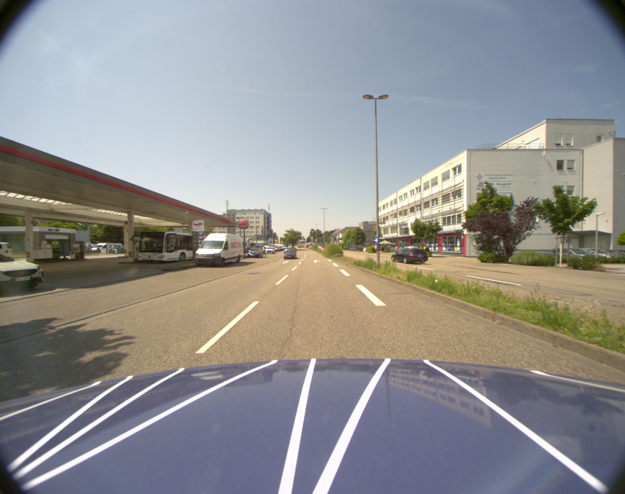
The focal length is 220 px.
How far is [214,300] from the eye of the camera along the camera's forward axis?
7189 mm

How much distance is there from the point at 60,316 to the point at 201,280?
6.00 metres

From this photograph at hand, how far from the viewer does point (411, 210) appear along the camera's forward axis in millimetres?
44248

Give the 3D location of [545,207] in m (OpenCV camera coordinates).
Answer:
(15.16, -2.72, 14.35)

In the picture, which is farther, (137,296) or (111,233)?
(111,233)

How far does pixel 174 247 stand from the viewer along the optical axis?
68.9 feet

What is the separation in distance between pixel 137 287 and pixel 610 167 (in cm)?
4784

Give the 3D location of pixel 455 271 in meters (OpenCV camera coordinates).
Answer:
(9.53, 1.49, 14.75)

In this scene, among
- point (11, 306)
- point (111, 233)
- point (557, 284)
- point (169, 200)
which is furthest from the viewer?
point (111, 233)

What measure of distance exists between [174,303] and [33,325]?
2814 millimetres

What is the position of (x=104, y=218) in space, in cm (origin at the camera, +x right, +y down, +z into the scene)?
(-2477, -361, 2595)

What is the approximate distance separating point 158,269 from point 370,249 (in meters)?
43.4

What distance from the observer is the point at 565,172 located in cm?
2932

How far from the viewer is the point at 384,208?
59.9m

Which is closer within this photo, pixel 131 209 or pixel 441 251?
pixel 131 209

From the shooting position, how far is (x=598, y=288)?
8.86 meters

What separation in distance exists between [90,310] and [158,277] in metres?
6.50

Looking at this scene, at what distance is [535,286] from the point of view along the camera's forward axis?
9.38m

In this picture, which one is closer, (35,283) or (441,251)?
(35,283)

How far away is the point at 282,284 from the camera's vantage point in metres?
9.77

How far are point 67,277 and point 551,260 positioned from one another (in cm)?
2906

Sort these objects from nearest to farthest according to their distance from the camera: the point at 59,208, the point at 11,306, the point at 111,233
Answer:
1. the point at 11,306
2. the point at 59,208
3. the point at 111,233

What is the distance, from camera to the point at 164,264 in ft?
65.1
